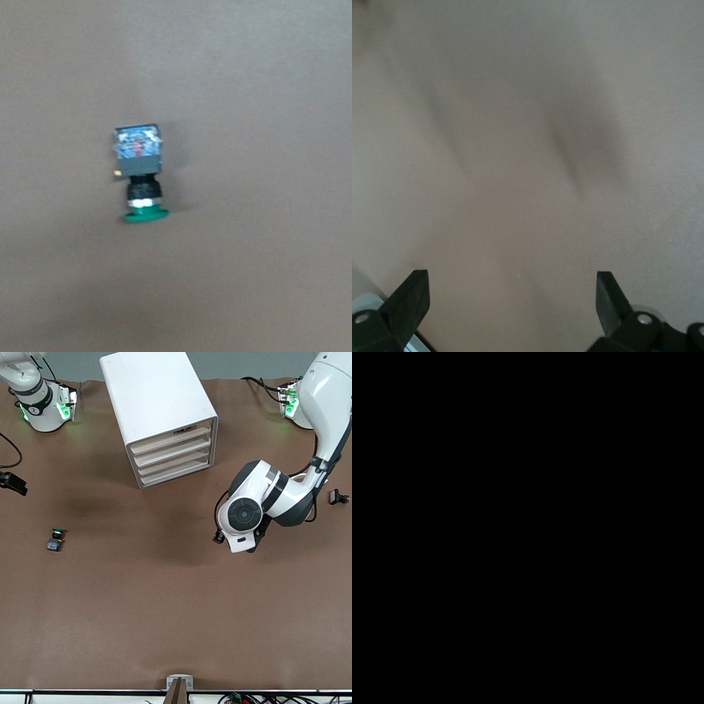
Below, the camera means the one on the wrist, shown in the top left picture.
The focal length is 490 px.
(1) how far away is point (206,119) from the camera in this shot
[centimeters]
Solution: 41.4
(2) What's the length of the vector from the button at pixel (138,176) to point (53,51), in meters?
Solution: 0.127
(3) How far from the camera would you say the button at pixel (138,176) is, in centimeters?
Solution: 39.4
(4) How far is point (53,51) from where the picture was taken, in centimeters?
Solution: 41.1
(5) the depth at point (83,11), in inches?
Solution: 16.0
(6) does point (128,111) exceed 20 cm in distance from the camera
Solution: yes
